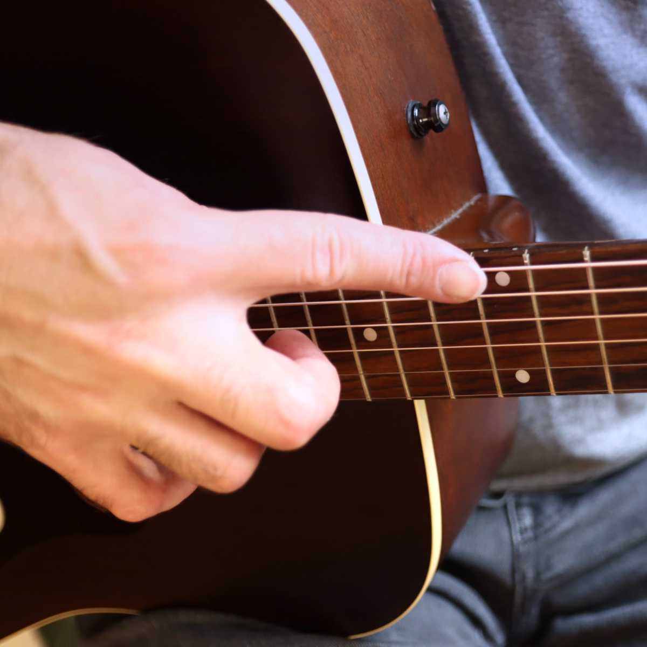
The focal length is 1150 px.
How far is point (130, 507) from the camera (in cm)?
44.0
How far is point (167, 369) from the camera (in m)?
0.384
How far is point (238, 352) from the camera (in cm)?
38.3
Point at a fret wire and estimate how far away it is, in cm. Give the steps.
Location: (539, 323)
Endpoints: (524, 252), (553, 394)
Span in pixels = sqrt((553 - 524)^2 + (394 - 252)^2) = 145 px
Actual span: about 5.3 cm
Depth = focal length * actual span / span in pixels = 1150 * 5.3 / 145 = 42.0 cm
